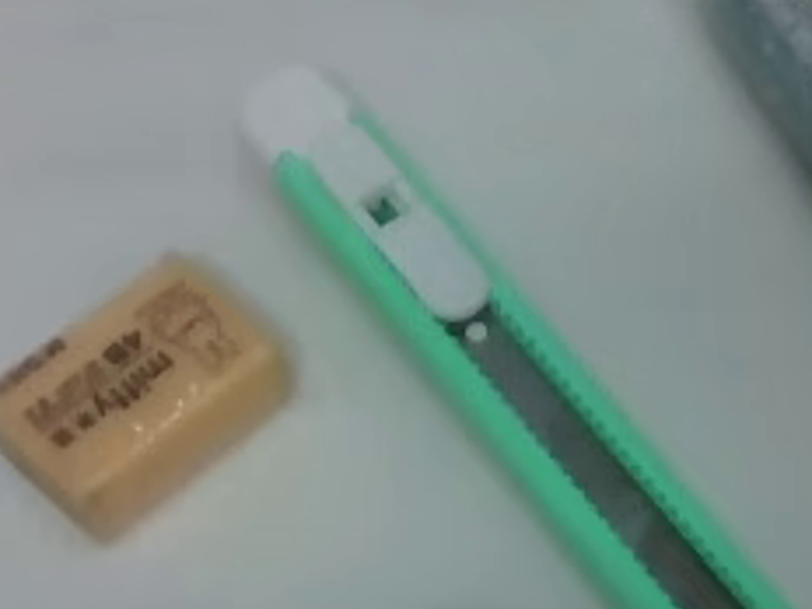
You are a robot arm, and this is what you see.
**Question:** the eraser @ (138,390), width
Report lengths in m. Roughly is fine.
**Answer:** 0.02 m

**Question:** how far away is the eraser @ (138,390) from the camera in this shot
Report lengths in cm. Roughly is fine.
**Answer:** 26 cm

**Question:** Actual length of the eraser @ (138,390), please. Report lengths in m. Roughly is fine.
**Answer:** 0.03 m

